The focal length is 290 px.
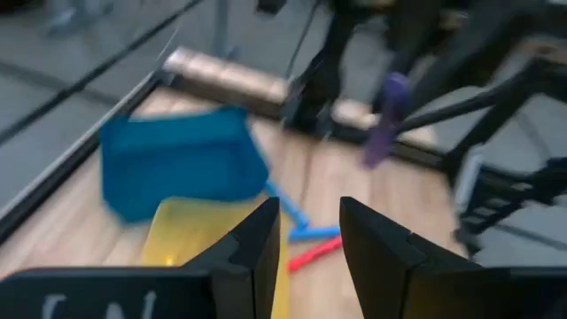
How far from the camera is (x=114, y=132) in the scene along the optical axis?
0.497m

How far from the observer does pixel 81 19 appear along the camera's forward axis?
2.403m

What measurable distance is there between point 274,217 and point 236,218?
372 mm

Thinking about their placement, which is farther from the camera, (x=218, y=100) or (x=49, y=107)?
(x=49, y=107)

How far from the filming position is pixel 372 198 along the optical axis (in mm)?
594

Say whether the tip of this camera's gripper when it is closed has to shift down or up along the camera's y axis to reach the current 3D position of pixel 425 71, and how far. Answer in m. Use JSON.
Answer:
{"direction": "up", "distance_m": 0.067}

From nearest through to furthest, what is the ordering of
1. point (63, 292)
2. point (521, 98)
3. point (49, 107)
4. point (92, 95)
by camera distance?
point (63, 292) → point (521, 98) → point (49, 107) → point (92, 95)

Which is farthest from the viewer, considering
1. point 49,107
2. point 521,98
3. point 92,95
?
point 92,95

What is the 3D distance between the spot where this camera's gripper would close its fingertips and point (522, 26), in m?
0.144

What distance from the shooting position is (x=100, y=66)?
208.3cm

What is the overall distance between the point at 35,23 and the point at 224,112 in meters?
2.697

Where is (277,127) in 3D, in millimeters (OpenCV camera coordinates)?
(-19, -82, 677)

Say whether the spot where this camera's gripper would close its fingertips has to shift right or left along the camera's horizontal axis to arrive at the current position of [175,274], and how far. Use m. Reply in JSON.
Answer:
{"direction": "left", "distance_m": 0.024}

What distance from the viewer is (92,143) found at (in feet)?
1.710

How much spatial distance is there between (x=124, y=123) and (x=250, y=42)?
255.9 centimetres

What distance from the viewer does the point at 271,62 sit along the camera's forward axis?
263.5 centimetres

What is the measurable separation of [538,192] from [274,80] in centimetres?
72.9

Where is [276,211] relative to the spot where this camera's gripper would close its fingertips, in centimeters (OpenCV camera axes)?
(-1.3, -0.3, -1.6)

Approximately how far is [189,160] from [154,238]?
0.590 feet

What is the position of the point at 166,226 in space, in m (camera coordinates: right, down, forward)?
(-0.185, 0.100, 0.444)

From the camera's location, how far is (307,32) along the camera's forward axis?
3285 mm

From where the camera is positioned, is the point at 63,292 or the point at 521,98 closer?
the point at 63,292

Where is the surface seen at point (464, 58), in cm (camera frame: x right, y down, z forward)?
(9.4, -5.5, 15.0)

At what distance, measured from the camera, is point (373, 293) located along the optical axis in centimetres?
7.6

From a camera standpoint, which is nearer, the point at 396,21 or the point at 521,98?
the point at 396,21

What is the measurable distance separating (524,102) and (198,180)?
0.630 metres

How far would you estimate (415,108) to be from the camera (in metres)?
0.151
